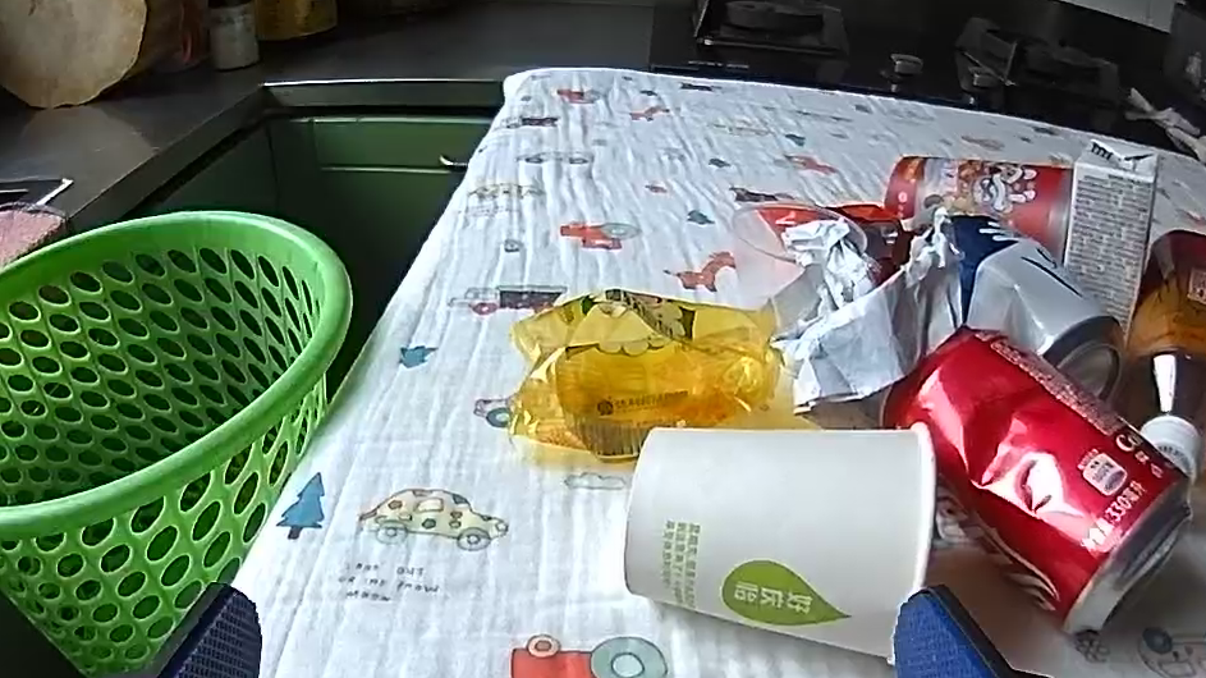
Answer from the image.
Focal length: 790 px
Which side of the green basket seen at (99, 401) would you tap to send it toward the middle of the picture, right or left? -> Left
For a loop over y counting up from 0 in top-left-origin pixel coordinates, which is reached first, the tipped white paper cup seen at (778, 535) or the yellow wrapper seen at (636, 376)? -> The yellow wrapper
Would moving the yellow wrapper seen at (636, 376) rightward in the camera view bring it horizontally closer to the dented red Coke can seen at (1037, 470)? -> Yes
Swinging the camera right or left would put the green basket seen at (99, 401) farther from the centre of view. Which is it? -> Right
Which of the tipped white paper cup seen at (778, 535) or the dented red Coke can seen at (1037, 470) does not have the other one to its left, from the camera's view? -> The tipped white paper cup
